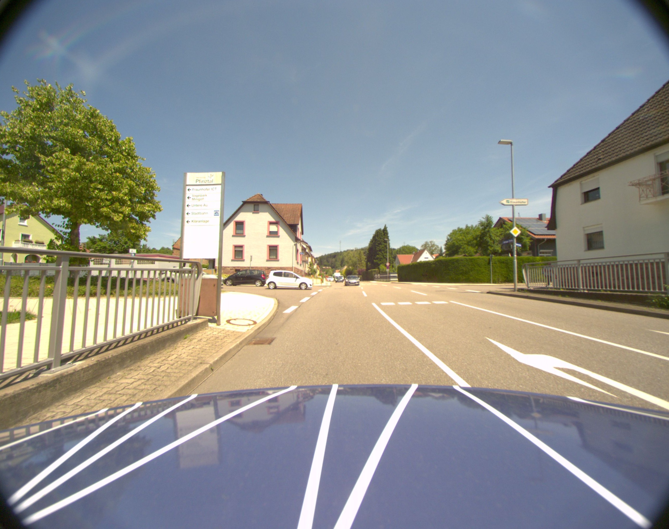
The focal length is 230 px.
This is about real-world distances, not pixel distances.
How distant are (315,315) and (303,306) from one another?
7.75 feet

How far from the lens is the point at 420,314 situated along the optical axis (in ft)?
27.4

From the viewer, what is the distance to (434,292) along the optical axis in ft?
54.4

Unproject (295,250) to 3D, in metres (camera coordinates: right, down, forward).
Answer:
(-4.68, -1.89, 27.26)

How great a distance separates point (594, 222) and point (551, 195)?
318 cm

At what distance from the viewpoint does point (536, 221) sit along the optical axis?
1268 inches

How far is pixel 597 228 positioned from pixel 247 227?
2882 cm

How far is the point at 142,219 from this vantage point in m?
11.4

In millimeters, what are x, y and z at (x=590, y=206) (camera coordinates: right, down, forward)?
(14909, -3545, 13764)

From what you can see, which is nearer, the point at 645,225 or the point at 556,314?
the point at 556,314

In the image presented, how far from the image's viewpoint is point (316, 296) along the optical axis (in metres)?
14.1

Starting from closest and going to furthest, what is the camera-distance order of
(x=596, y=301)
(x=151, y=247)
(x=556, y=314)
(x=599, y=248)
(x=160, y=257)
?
(x=556, y=314) < (x=596, y=301) < (x=599, y=248) < (x=160, y=257) < (x=151, y=247)

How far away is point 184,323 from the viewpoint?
4.86 meters

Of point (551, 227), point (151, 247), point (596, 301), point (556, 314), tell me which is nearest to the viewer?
point (556, 314)

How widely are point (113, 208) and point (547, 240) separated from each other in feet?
128

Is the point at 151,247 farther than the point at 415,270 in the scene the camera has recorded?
Yes

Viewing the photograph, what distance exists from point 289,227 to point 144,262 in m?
16.9

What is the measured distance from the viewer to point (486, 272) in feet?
83.7

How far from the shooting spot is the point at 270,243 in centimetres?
2721

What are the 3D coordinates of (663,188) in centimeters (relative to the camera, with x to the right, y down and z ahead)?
(1438, -346, 1032)

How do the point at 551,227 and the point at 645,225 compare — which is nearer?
the point at 645,225

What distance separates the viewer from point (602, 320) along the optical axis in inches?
271

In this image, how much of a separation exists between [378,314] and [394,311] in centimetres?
84
